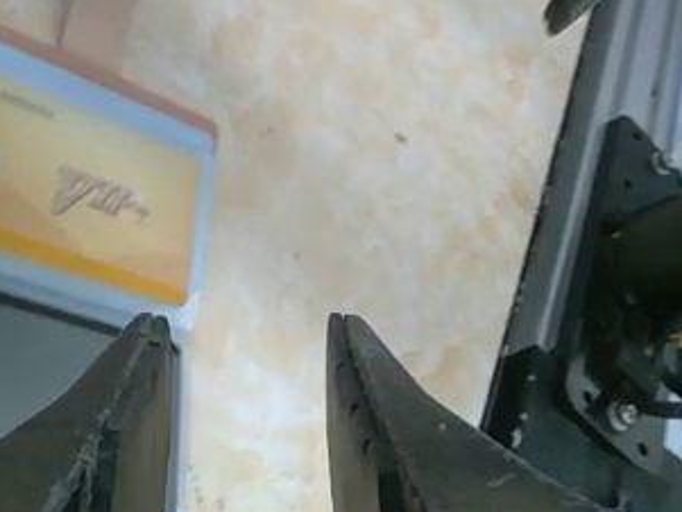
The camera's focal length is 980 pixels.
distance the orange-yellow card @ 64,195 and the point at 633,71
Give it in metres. Approximately 0.415 m
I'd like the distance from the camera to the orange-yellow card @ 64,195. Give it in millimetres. Approximately 287 mm
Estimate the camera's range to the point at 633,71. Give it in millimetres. Approximately 599 mm
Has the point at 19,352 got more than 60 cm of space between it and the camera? No
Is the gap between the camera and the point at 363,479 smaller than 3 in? No
